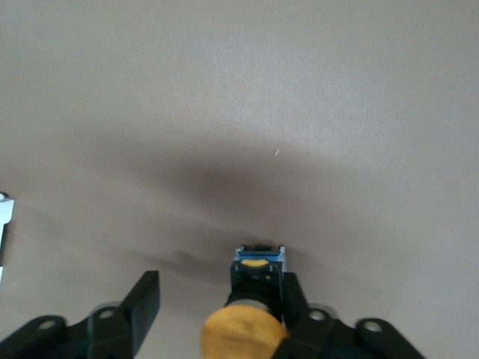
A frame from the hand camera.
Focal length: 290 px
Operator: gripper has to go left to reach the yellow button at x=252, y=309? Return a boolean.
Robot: False
